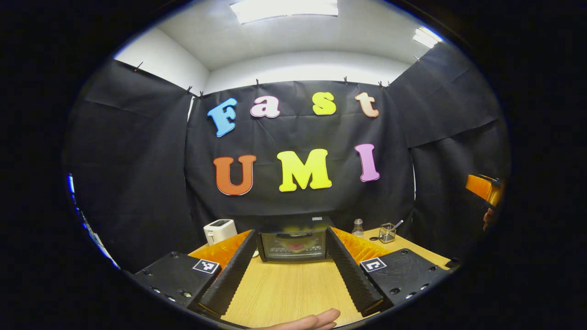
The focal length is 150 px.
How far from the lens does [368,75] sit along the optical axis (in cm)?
110.8

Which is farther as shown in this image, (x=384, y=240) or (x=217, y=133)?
(x=217, y=133)

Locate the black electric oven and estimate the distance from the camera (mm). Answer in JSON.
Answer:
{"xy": [293, 247], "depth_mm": 524}

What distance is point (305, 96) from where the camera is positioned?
1.028 meters

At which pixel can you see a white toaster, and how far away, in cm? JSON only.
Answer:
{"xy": [220, 230], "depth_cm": 61.3}

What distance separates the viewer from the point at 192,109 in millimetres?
940

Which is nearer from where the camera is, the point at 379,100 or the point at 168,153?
the point at 168,153

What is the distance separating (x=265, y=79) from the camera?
107.8 cm

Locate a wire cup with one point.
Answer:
(388, 233)

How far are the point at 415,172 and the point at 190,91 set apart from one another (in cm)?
198.6

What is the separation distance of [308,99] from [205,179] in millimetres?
1021

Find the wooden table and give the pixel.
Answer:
[284, 288]

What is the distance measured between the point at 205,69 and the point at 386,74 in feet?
7.536

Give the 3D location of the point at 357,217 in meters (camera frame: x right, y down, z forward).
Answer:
(0.434, 0.365, 0.836)

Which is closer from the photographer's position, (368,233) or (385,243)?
(385,243)

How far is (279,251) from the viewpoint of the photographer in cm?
52.3

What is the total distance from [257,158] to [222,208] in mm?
458

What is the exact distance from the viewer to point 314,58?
1.346 metres

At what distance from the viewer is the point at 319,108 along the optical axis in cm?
100.3

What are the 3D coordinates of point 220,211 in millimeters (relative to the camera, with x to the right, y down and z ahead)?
(-481, 337, 869)

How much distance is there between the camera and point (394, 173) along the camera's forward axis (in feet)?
2.753

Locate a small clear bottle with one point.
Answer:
(357, 228)
